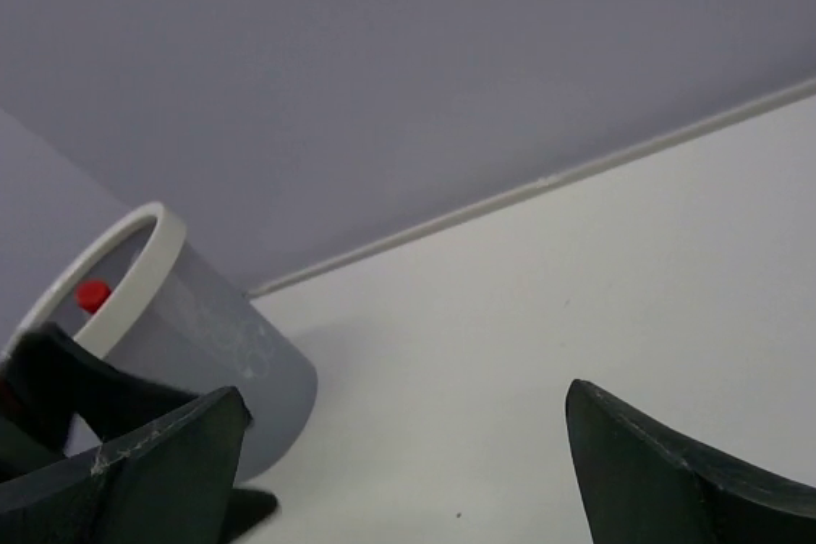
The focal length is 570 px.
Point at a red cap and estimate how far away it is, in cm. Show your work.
Location: (94, 292)
Edges: (80, 308), (102, 280)
Span in the image = √((102 − 80)² + (308 − 280)²) = 36 px
Real span ≈ 3.3 cm
Depth = focal length × real span / span in the image = 570 × 3.3 / 36 = 52.2 cm
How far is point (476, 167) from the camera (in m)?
0.75
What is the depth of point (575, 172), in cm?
70.2
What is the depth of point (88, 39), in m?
0.69
